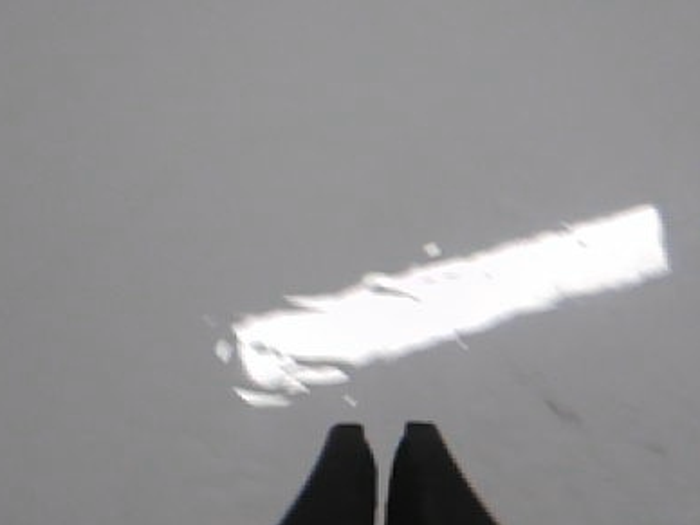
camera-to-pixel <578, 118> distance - 325 mm
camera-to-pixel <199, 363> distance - 274 mm
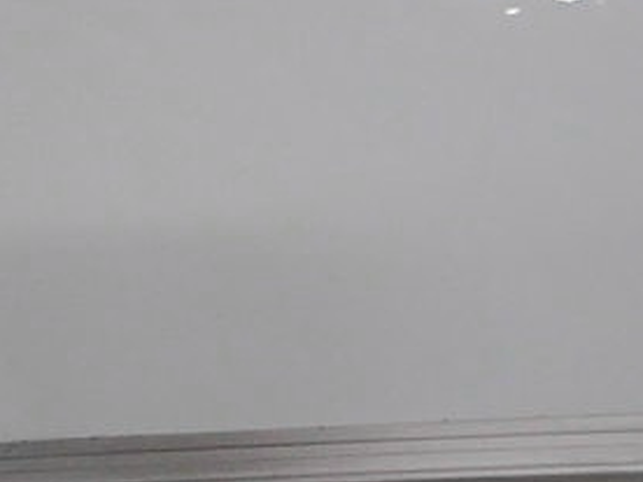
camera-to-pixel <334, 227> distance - 198 mm
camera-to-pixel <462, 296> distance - 197 mm
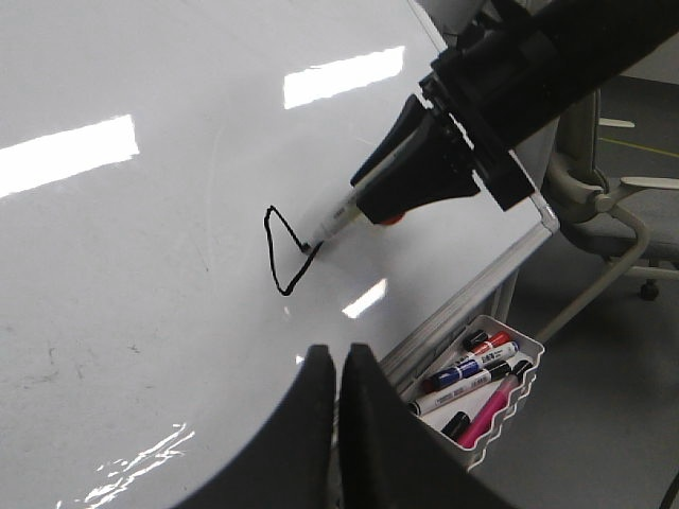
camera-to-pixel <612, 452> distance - 1419 mm
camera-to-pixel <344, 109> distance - 429 mm
